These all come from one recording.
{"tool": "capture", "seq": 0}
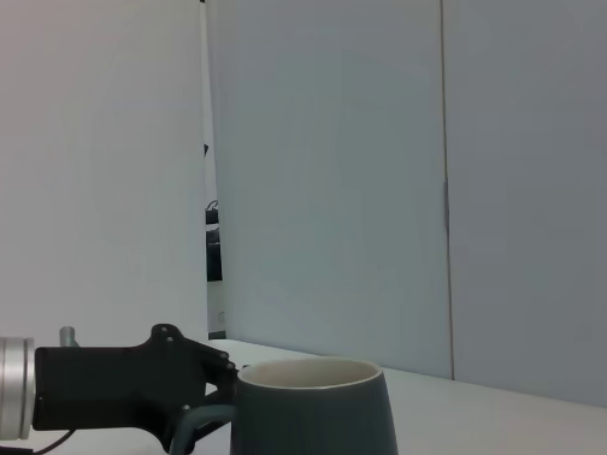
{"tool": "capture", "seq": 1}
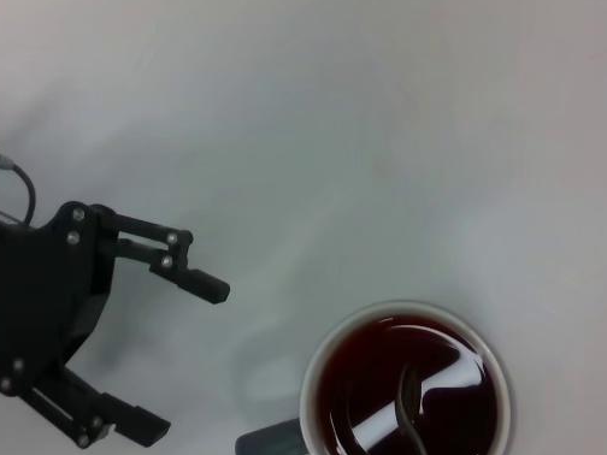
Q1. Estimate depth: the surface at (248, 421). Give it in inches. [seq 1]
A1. The range from the camera to the surface at (248, 421) is 14.4 inches.

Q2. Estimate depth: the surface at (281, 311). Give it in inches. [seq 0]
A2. The distance between the lens and the surface at (281, 311) is 36.6 inches.

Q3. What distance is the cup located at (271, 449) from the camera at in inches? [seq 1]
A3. Looking through the camera, the cup located at (271, 449) is about 13.5 inches away.

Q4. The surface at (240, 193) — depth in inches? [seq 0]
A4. The surface at (240, 193) lies at roughly 38.6 inches from the camera.

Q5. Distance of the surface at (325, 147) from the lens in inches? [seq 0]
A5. From the lens, the surface at (325, 147) is about 33.4 inches away.

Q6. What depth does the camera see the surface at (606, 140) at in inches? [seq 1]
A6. In camera coordinates, the surface at (606, 140) has a depth of 14.5 inches.

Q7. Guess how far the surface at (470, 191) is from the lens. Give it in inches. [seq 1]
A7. The scene depth at the surface at (470, 191) is 14.7 inches.

